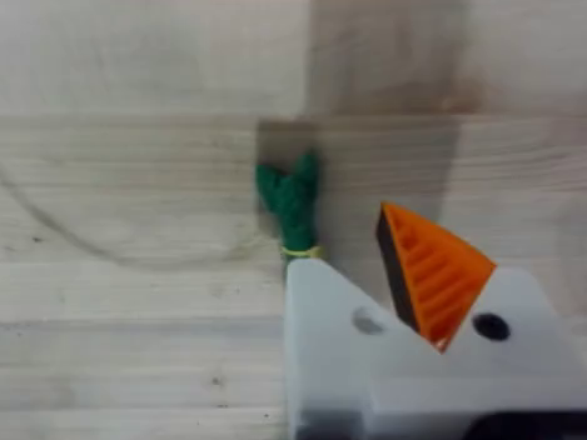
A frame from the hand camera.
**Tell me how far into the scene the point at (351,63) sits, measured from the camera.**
231 millimeters

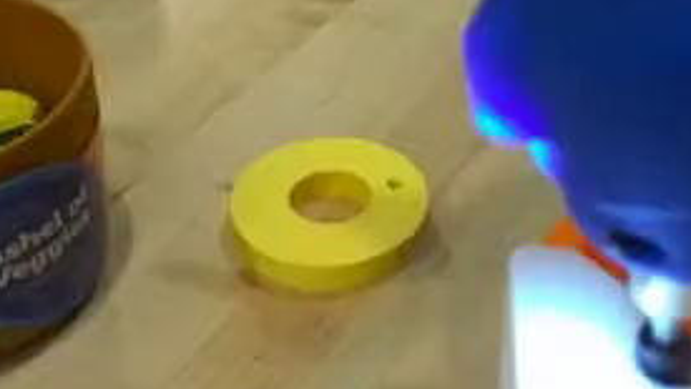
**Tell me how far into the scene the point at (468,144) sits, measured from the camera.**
469 millimeters

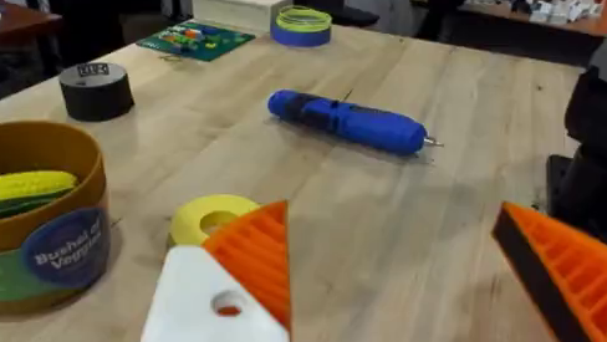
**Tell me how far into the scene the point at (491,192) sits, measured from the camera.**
508 millimeters

